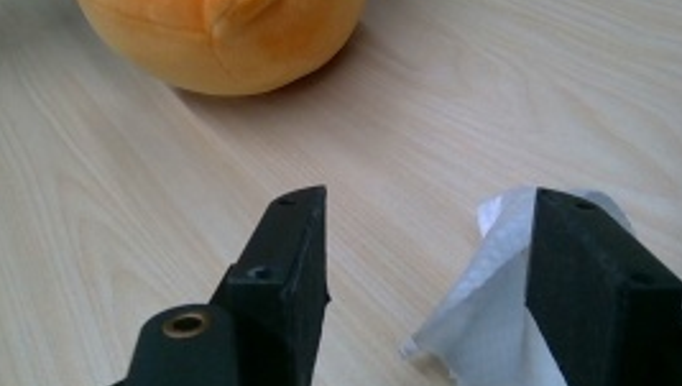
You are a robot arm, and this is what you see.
Compare the depth of the surface at (673, 359) and the surface at (90, 49); which is closer to the camera?

The surface at (673, 359).

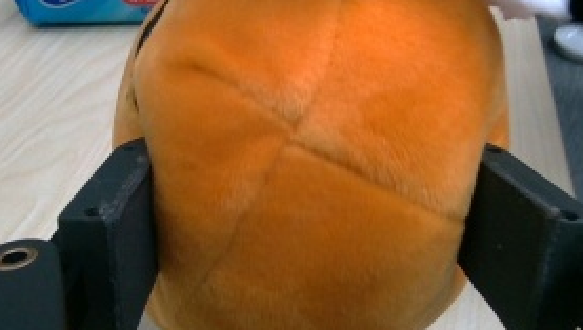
Compare the depth of the surface at (504, 156) and the surface at (83, 162); which is closer to the camera?

The surface at (504, 156).

